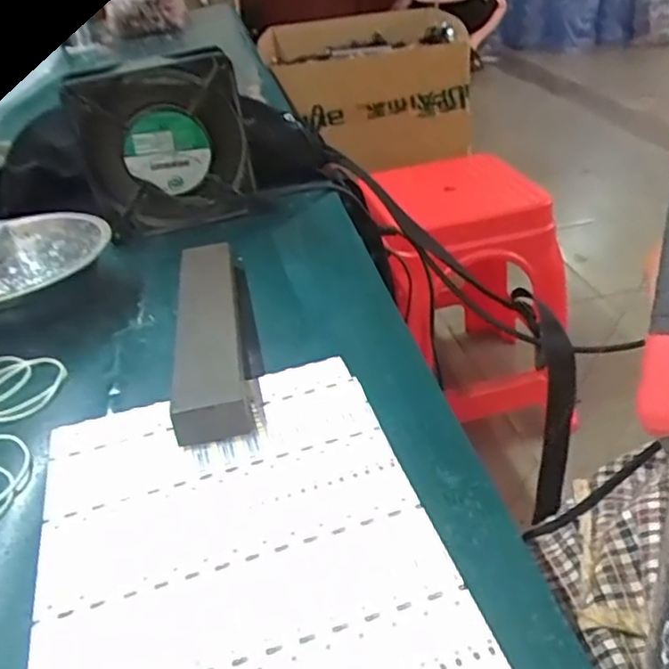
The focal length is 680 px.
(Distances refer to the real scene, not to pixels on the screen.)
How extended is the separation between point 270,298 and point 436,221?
713mm

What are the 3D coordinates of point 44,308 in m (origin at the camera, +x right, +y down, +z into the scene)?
(-0.177, -0.016, 0.412)

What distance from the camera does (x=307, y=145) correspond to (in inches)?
23.48

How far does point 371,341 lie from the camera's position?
37.1 centimetres

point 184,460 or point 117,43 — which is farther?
point 117,43

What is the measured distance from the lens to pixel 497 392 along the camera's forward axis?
1.22 m

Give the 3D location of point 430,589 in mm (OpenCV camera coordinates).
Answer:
(32, 85, 225)

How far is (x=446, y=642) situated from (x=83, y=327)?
294 millimetres

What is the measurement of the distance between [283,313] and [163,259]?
0.14m

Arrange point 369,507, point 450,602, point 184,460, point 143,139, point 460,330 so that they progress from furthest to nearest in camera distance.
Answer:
point 460,330 > point 143,139 > point 184,460 > point 369,507 > point 450,602

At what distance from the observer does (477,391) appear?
121.6 cm

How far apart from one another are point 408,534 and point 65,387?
21.3 centimetres

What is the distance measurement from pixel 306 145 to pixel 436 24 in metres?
1.54

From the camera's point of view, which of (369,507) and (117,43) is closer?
(369,507)

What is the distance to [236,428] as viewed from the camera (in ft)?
0.97

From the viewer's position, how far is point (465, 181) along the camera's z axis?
1.21m

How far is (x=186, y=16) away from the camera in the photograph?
1370mm

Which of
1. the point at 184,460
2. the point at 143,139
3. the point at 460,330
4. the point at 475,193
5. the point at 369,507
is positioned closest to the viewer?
the point at 369,507

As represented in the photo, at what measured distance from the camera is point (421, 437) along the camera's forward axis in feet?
1.00

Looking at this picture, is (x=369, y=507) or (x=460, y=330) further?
(x=460, y=330)

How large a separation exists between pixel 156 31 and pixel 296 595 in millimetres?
1359

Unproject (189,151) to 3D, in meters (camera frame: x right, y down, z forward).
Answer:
(-0.105, -0.132, 0.486)

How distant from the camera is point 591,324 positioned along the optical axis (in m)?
1.71
